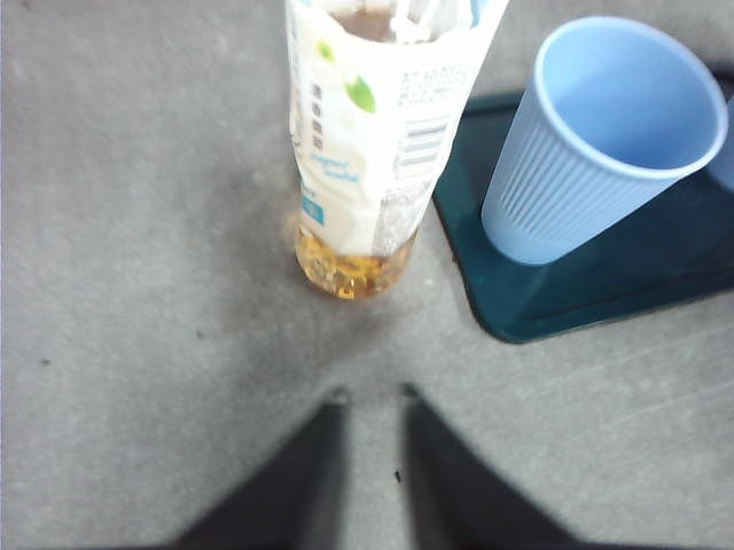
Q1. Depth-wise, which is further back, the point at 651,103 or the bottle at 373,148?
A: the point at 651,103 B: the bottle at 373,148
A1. A: the point at 651,103

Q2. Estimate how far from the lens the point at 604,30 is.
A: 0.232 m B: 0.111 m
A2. A: 0.232 m

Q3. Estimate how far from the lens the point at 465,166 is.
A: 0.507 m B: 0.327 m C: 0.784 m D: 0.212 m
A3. B: 0.327 m

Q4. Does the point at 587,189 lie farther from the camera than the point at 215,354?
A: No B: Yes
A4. A: No

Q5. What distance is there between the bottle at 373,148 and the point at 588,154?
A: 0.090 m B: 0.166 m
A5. A: 0.090 m

